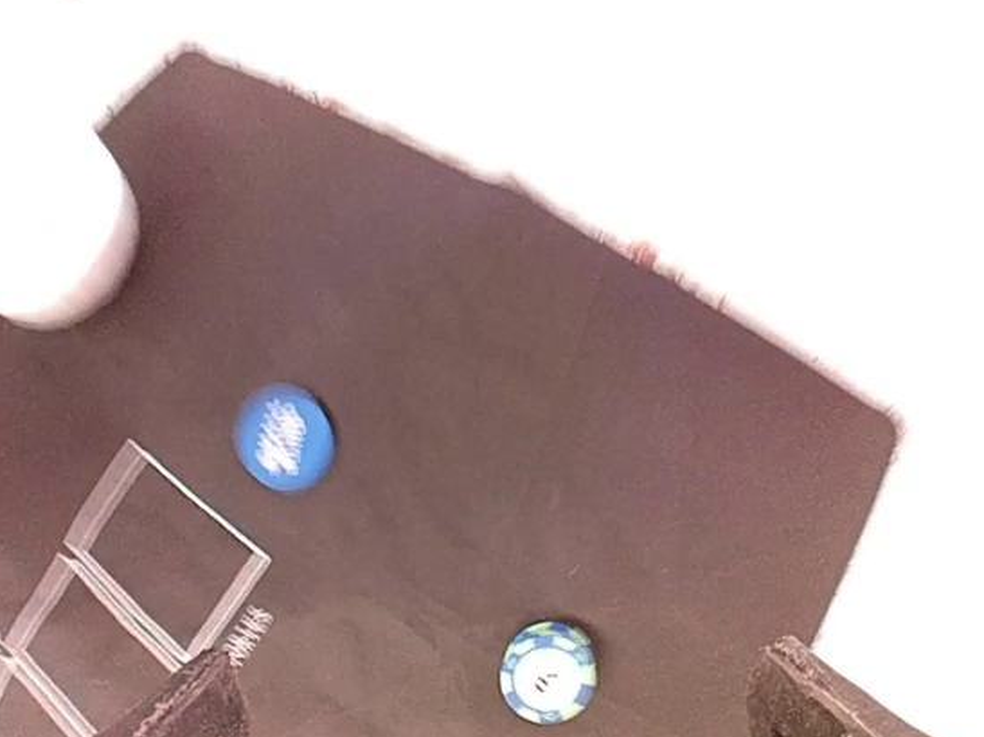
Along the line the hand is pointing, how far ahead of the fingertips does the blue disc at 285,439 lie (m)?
Approximately 0.200 m.
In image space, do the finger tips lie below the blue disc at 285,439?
Yes.
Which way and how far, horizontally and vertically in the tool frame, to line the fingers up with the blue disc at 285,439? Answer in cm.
Left by 10.7 cm and down by 7.3 cm.
